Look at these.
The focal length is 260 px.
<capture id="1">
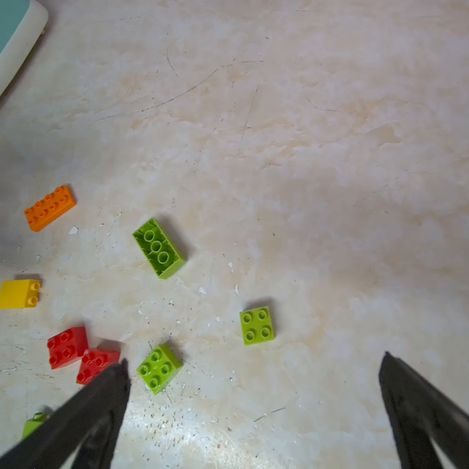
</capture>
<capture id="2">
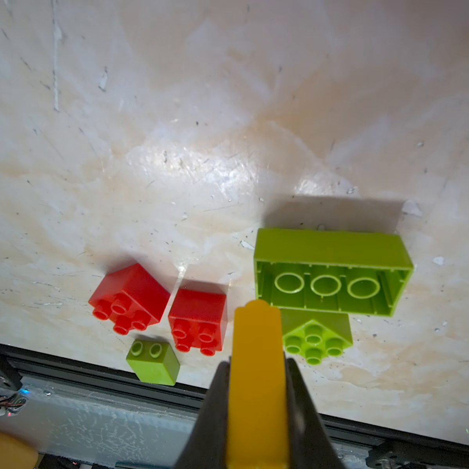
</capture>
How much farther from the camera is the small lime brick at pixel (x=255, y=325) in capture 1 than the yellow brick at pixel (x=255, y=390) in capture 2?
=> 0.202m
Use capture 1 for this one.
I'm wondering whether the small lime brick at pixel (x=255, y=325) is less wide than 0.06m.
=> yes
